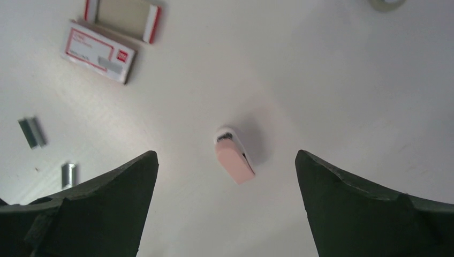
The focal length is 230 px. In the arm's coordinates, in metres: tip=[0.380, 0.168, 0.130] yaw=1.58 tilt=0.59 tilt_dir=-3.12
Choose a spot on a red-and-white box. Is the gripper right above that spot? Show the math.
Red-and-white box: at (90, 50)
Spot straight below the gripper: (227, 112)
Gap right in the picture ≈ -0.137 m
Gap up in the picture ≈ 0.067 m
Picture right, in the arm's axes = (cos(yaw), sin(yaw)) = (cos(1.58), sin(1.58)) = (-0.009, 1.000)
Picture up, in the arm's axes = (-sin(yaw), cos(yaw)) = (-1.000, -0.009)
Move = gap right × picture right + gap up × picture up = -0.137 × (-0.009, 1.000) + 0.067 × (-1.000, -0.009) = (-0.066, -0.138) m
Goal = tip + move = (0.380, 0.168) + (-0.066, -0.138) = (0.314, 0.030) m
Length of the move = √((-0.066)² + (-0.138)²) = 0.153 m
Lined up (within 0.02 m)? 0.153 ≥ 0.02, so no
